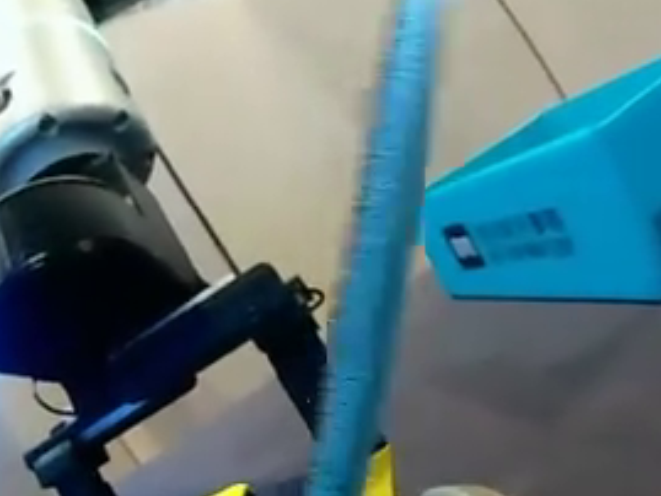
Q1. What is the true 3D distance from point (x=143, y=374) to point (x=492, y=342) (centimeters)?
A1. 37.4 cm or so.

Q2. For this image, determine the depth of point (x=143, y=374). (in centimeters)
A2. Depth: 17.3 cm.

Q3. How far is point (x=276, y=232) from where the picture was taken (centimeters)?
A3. Looks like 167.4 cm.

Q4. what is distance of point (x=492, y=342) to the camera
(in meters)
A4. 0.470 m, roughly.

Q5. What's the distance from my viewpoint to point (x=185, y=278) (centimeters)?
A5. 17.4 cm, roughly.

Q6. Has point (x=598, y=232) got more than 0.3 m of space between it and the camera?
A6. yep

